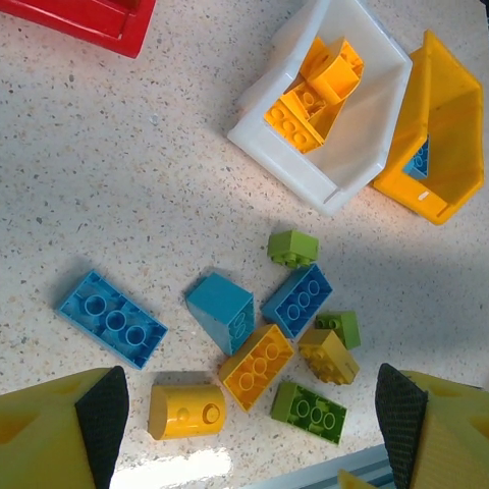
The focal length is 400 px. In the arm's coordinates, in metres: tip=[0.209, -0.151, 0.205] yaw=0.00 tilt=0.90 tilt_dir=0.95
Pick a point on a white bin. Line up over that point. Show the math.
White bin: at (374, 102)
Where the gripper would land: (69, 352)
Offset right in the picture: about 0.246 m
Offset up in the picture: about 0.236 m
Picture right, in the arm's axes = (cos(yaw), sin(yaw)) = (cos(0.00), sin(0.00)) = (1.000, 0.000)
Picture up, in the arm's axes = (-sin(yaw), cos(yaw)) = (0.000, 1.000)
Move = offset right * picture right + offset up * picture up = 0.246 * (1.000, 0.000) + 0.236 * (0.000, 1.000) = (0.246, 0.236) m
New position = tip + move = (0.209, -0.151) + (0.246, 0.236) = (0.455, 0.085) m
Length of the move = sqrt(0.246^2 + 0.236^2) = 0.341 m
Already lined up (within 0.02 m)? 0.341 >= 0.02, so no
